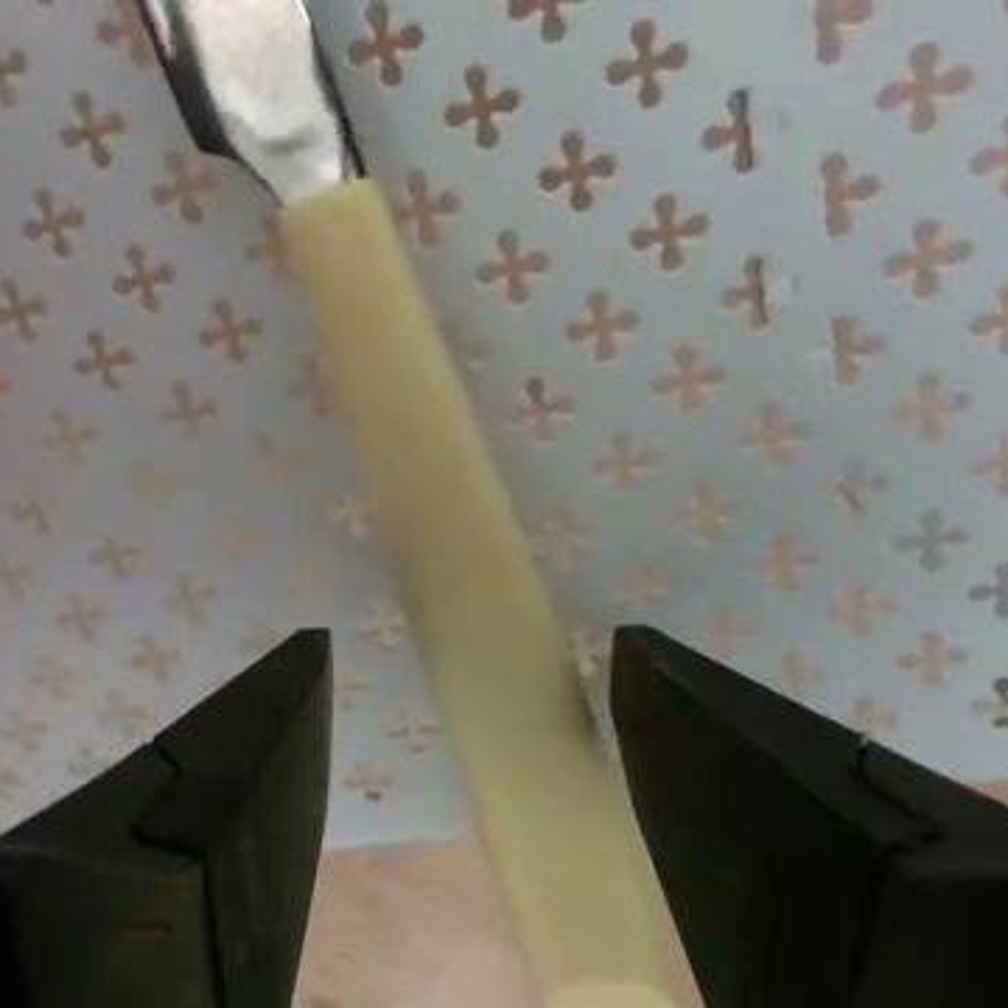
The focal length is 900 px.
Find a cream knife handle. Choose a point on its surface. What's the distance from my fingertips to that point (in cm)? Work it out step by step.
Where the fingertips would meet: at (469, 661), depth: about 10.9 cm
Cream knife handle: at (541, 782), depth: about 10.8 cm
Forward = object depth - fingertip depth = 10.8 - 10.9 = -0.1 cm
Right of the fingertips: about 0.9 cm
Down from the fingertips: about 1.5 cm
Total distance = sqrt(forward^2 + right^2 + down^2) = sqrt((-0.1)^2 + 0.9^2 + 1.5^2) = 1.8 cm
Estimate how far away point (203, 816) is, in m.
0.061
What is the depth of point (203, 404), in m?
0.106
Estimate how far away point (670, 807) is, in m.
0.088
